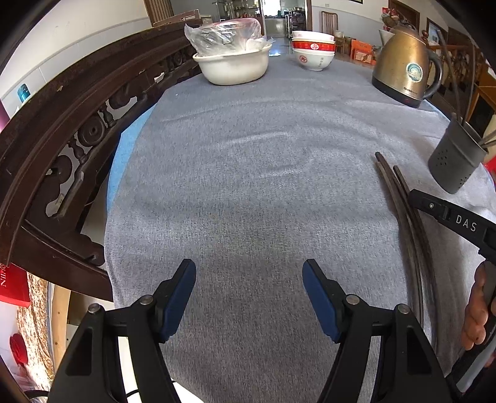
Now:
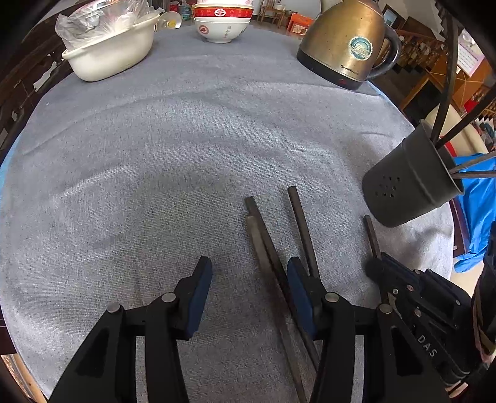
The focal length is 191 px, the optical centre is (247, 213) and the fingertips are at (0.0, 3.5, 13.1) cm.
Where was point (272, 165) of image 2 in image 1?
[375, 144]
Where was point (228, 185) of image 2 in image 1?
[353, 150]
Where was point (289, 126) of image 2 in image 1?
[379, 126]
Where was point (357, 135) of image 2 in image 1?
[420, 136]
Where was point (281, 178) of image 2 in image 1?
[381, 151]
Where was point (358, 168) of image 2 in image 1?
[424, 155]
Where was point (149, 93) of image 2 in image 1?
[283, 98]
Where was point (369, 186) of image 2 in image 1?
[432, 163]
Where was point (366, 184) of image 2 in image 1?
[430, 163]
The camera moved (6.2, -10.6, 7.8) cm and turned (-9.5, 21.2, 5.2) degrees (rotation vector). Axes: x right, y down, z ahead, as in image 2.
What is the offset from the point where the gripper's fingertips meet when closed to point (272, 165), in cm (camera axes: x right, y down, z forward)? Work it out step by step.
Match in image 1: (375, 144)
Lens distortion: too large to triangulate
Depth: about 16.6 cm
Right of the camera: about 2.3 cm
Down from the camera: about -4.3 cm
Offset = (right, down, depth) - fingertips = (2.3, -4.3, 16.6) - (0.0, 3.5, 13.1) = (2.3, -7.8, 3.5) cm
If I closed now, would that point be between the fingertips? no
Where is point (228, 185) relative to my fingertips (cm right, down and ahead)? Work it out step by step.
Match in image 1: (353, 150)
Lens distortion: too large to triangulate
Depth: about 15.1 cm
Right of the camera = (x - centre x) * depth / focal length = (228 - 247) * 15.1 / 191 = -1.5 cm
Down from the camera = (y - centre y) * depth / focal length = (185 - 213) * 15.1 / 191 = -2.2 cm
Offset = (right, down, depth) - fingertips = (-1.5, -2.2, 15.1) - (0.0, 3.5, 13.1) = (-1.5, -5.7, 2.0) cm
If I closed now, would that point be between the fingertips? no
